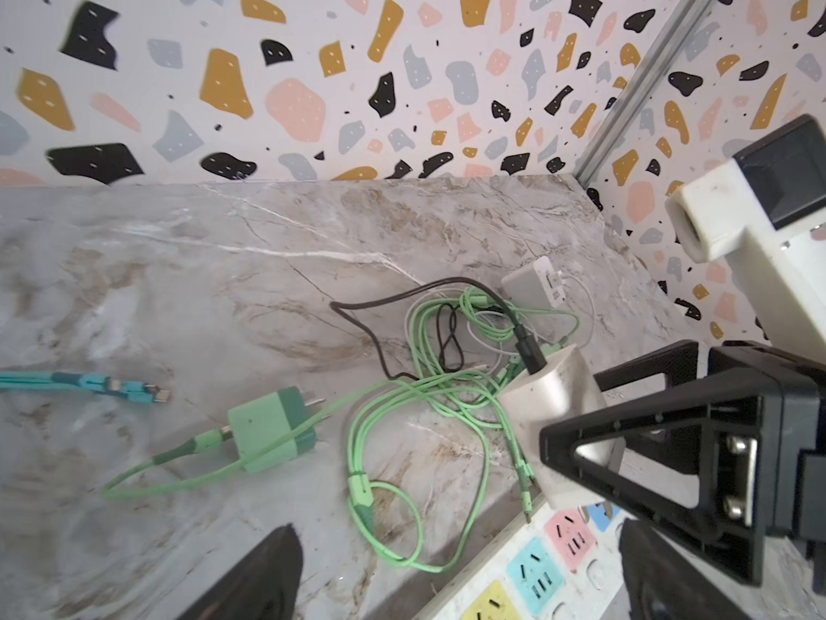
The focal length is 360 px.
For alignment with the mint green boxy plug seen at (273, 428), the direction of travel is left.
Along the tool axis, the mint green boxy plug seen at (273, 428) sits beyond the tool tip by 4.9 inches.
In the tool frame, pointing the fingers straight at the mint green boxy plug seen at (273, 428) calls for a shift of 4.9 inches left and 2.8 inches down.
